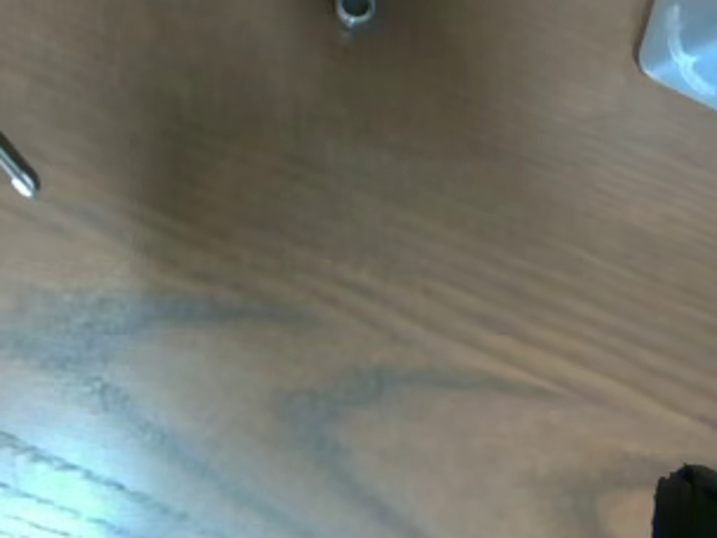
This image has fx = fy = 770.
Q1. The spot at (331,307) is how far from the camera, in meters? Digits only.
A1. 0.290

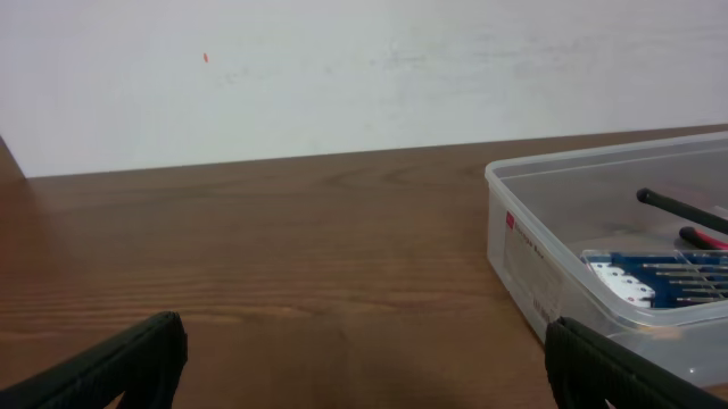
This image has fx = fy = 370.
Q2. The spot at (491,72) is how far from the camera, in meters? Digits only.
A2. 0.540

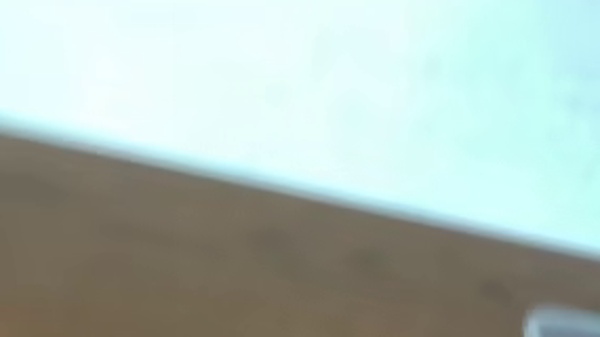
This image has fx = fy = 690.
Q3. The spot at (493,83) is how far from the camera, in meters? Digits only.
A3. 0.592

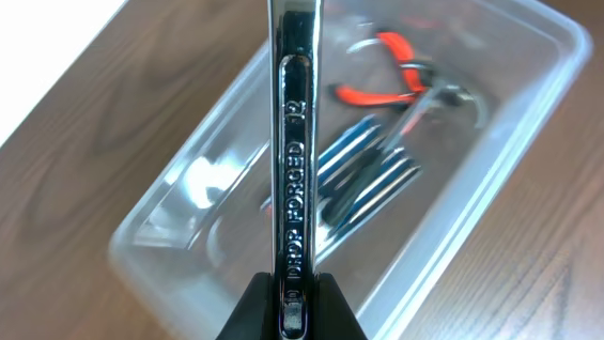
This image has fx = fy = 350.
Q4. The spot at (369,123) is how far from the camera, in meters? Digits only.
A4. 0.339

